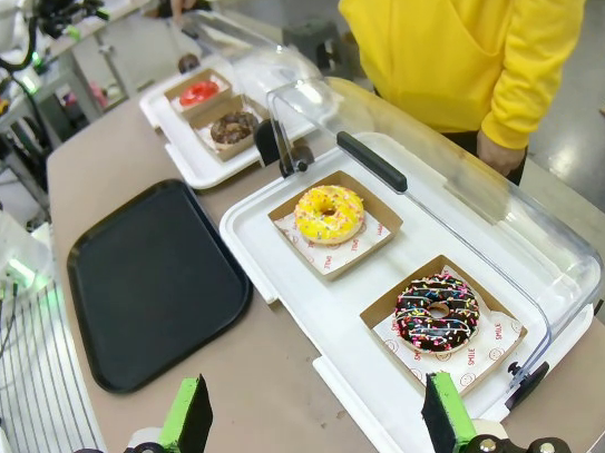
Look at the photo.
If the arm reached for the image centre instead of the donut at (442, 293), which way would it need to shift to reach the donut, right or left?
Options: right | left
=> right
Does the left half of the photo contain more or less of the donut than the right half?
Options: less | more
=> less
